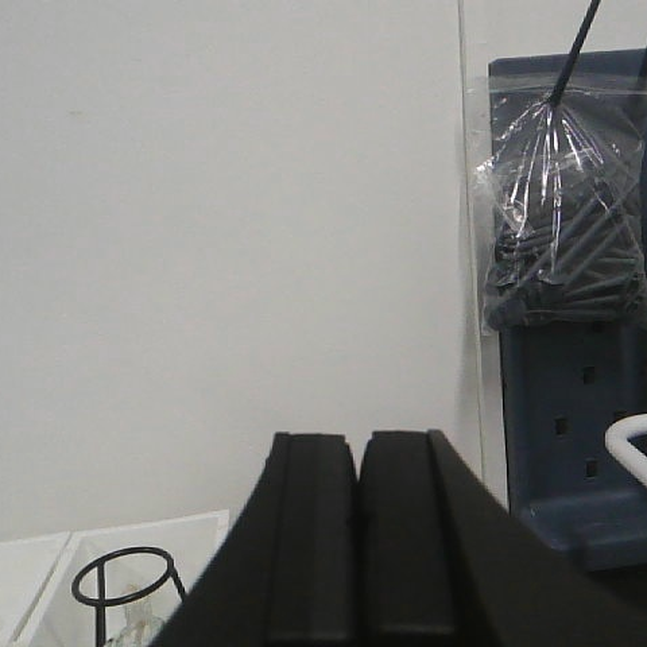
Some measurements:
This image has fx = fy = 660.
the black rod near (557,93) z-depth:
687 mm
